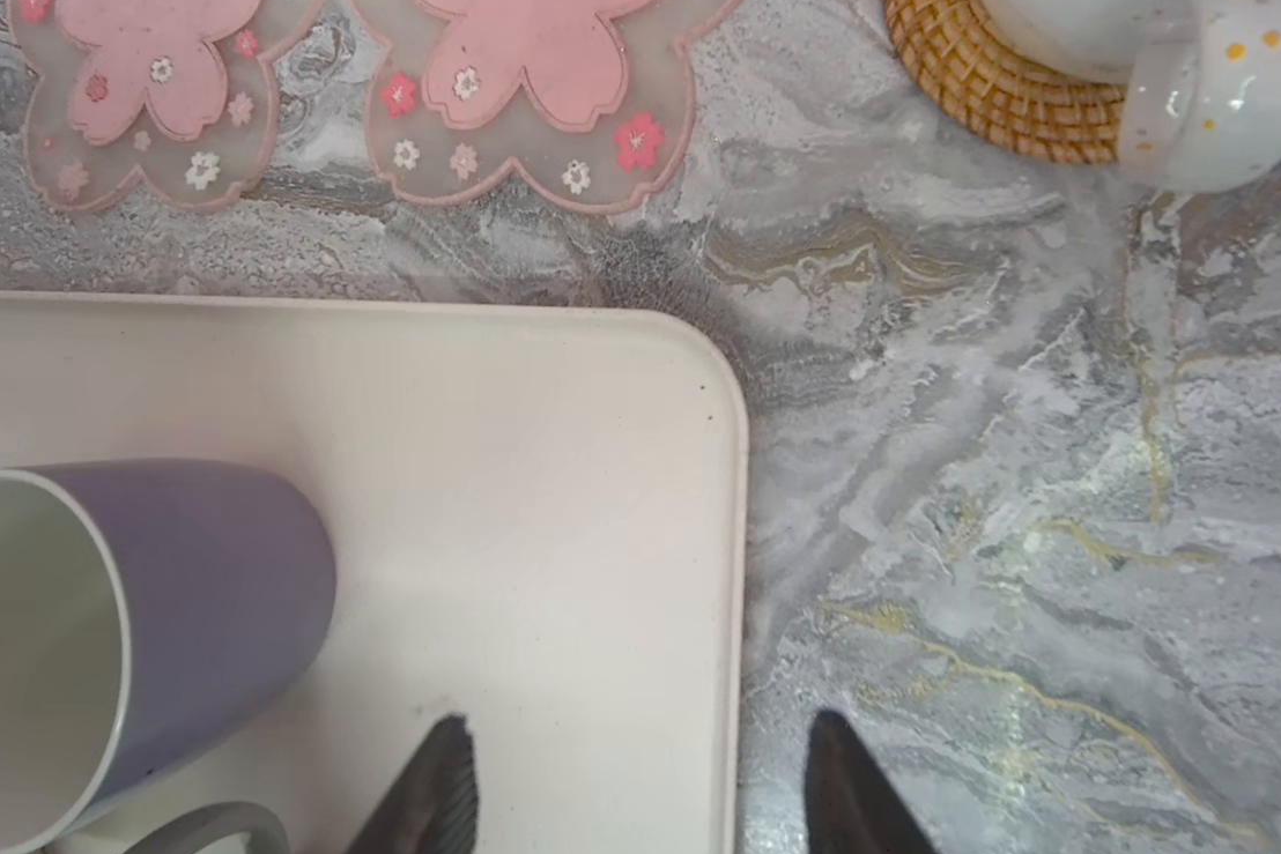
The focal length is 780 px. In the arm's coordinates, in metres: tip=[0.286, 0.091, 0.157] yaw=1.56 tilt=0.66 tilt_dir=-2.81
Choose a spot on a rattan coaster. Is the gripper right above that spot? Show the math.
Rattan coaster: pixel (947, 22)
Spot straight below the gripper: (745, 574)
Gap right in the image ≈ 0.063 m
Gap up in the image ≈ 0.149 m
Image right, in the arm's axes = (cos(yaw), sin(yaw)) = (cos(1.56), sin(1.56)) = (0.011, 1.000)
Image up, in the arm's axes = (-sin(yaw), cos(yaw)) = (-1.000, 0.011)
Move = gap right × image right + gap up × image up = 0.063 × (0.011, 1.000) + 0.149 × (-1.000, 0.011) = (-0.148, 0.065) m
New position = tip + move = (0.286, 0.091) + (-0.148, 0.065) = (0.138, 0.156) m
Distance to move = √((-0.148)² + 0.065²) = 0.162 m
Lined up (within 0.02 m)? 0.162 ≥ 0.02, so no
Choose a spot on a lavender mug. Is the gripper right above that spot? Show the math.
Lavender mug: pixel (190, 587)
Spot straight below the gripper: (745, 574)
Gap right in the image ≈ -0.139 m
Gap up in the image ≈ 0.001 m
Image right, in the arm's axes = (cos(yaw), sin(yaw)) = (cos(1.56), sin(1.56)) = (0.011, 1.000)
Image up, in the arm's axes = (-sin(yaw), cos(yaw)) = (-1.000, 0.011)
Move = gap right × image right + gap up × image up = -0.139 × (0.011, 1.000) + 0.001 × (-1.000, 0.011) = (-0.003, -0.139) m
New position = tip + move = (0.286, 0.091) + (-0.003, -0.139) = (0.283, -0.048) m
Distance to move = √((-0.003)² + (-0.139)²) = 0.139 m
Lined up (within 0.02 m)? 0.139 ≥ 0.02, so no
